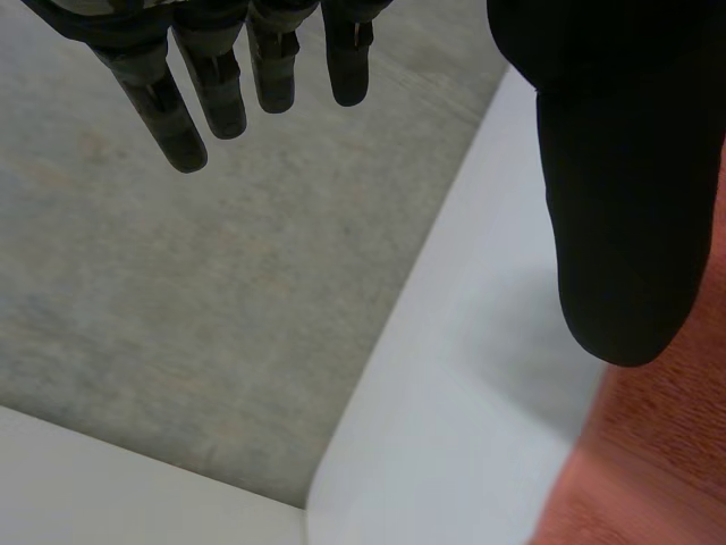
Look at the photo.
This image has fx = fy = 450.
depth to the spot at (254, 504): 543 millimetres.
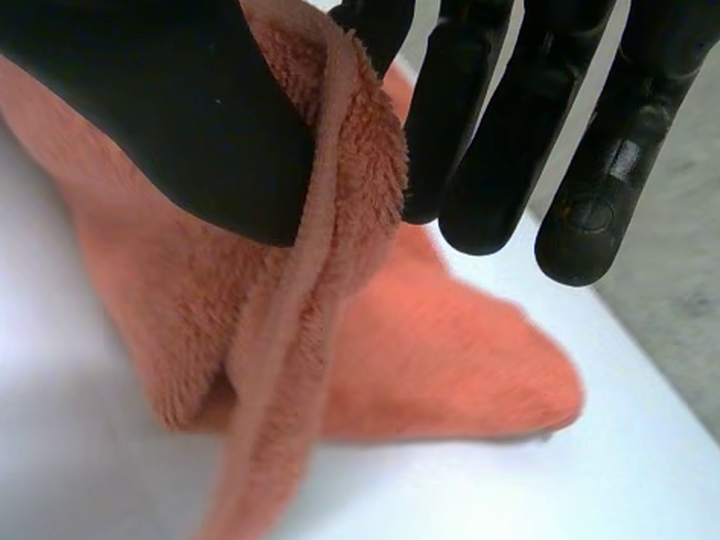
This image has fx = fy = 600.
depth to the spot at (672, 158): 576 millimetres.
